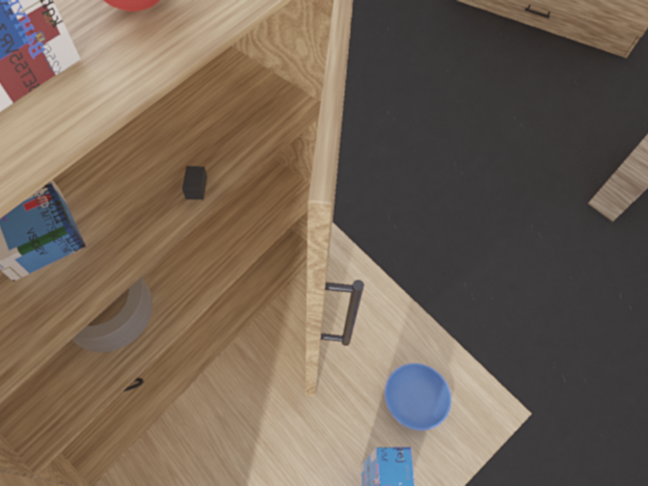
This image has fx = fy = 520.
> Along the viewing direction, how far away is the bowl at pixel (418, 396)? Tell me briefly.
Approximately 75.6 cm.
> What's the range from the camera to the box at pixel (34, 233)? Tell me briefly.
The camera is 44.4 cm from the box at pixel (34, 233).
> How much farther away does the spot at pixel (337, 213) sit than the spot at pixel (156, 58)? Tell me briefly.
My estimate is 139.8 cm.
> Range to the block at pixel (195, 182)? Tell me briefly.
The camera is 49.4 cm from the block at pixel (195, 182).
> Is the spot at pixel (612, 169) or is the spot at pixel (466, 334) the farther one from the camera? Tell me briefly.
The spot at pixel (612, 169) is further.
